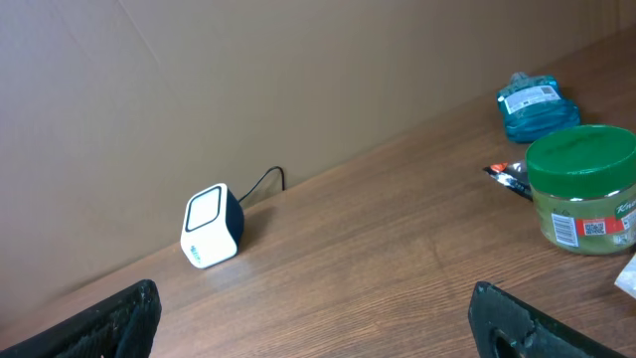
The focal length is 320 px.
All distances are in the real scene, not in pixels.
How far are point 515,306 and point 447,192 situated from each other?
1.159 feet

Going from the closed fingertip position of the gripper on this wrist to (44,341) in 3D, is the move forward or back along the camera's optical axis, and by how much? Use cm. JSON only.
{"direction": "back", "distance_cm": 3.5}

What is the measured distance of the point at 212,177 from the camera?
650mm

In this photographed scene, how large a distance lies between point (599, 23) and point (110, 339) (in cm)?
77.0

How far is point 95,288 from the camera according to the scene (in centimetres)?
70.3

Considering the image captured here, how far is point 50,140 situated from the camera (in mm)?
608

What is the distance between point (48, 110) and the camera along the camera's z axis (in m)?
0.585

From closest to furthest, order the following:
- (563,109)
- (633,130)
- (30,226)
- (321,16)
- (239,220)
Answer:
(633,130)
(563,109)
(321,16)
(239,220)
(30,226)

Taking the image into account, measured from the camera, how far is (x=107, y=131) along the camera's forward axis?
0.605 m

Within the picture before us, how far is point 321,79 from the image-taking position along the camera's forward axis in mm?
574

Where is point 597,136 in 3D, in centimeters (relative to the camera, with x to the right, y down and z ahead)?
(21.4, -3.2, 24.1)

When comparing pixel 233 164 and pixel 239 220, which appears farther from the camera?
pixel 233 164

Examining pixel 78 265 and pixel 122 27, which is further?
pixel 78 265

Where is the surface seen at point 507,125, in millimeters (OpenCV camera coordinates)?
(259, -71, 431)

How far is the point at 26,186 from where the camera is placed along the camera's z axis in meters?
0.647

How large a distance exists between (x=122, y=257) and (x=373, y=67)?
0.675 m

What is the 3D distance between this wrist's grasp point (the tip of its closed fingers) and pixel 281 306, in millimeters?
307

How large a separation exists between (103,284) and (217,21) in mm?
599

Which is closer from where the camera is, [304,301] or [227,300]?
[304,301]

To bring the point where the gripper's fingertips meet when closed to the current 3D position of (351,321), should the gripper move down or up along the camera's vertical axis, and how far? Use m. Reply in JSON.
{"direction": "down", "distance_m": 0.105}

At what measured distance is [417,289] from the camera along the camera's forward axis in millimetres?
308

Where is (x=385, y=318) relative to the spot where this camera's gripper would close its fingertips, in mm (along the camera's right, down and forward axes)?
(65, 95, 203)

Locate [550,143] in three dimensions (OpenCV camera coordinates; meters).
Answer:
(0.193, -0.028, 0.262)

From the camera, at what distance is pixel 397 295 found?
31.3cm

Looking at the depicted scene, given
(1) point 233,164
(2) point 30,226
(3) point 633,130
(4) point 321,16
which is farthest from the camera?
(2) point 30,226

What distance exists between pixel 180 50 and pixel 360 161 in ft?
1.215

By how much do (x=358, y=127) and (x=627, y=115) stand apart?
1.217 ft
